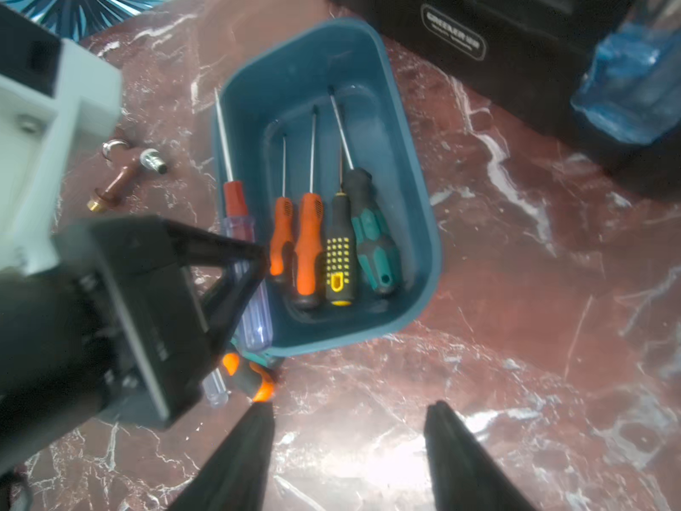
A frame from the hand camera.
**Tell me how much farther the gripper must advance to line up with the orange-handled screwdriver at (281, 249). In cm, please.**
Approximately 17.8 centimetres.

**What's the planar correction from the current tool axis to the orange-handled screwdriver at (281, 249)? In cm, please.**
It's 6.3 centimetres to the left and 2.9 centimetres down in the gripper's frame.

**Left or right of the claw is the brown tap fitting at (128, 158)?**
For the brown tap fitting at (128, 158), it's left.

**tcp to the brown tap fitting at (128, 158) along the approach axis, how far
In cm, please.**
Estimated 31.3 centimetres.

